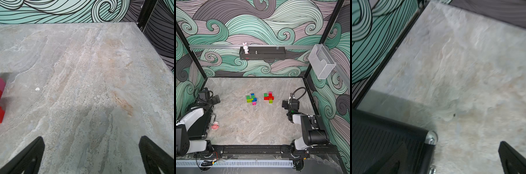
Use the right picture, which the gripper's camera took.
[request] depth of the point at (x=363, y=72) relative to the case at (x=360, y=143), how much more
[reply] Around 14.0 cm.
[request] Find out if the point at (x=487, y=93) is farther than 30 cm from the camera
[reply] No.
[request] what is distance between the case at (x=360, y=143) and the point at (x=475, y=151)
[reply] Around 18.9 cm.
[request] Work out how far the point at (x=498, y=31) is from the point at (x=353, y=41).
[reply] Around 40.0 cm.
[request] From the camera, how far is the point at (x=475, y=151)?
[reply] Around 18.4 cm.
[request] The point at (x=500, y=123) and the point at (x=457, y=141): distance?
[reply] Around 10.4 cm.
